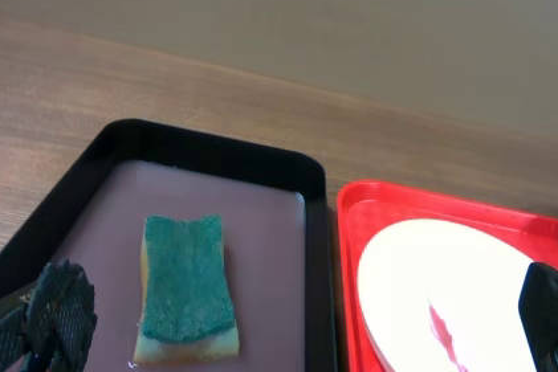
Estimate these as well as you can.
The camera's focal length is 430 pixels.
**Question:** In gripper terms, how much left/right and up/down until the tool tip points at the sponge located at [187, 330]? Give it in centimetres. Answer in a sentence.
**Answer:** To center the sponge located at [187, 330] on the tool axis, the gripper moves 6.3 centimetres to the left and 11.8 centimetres down.

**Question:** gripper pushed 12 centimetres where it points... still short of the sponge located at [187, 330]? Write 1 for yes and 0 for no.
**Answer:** 0

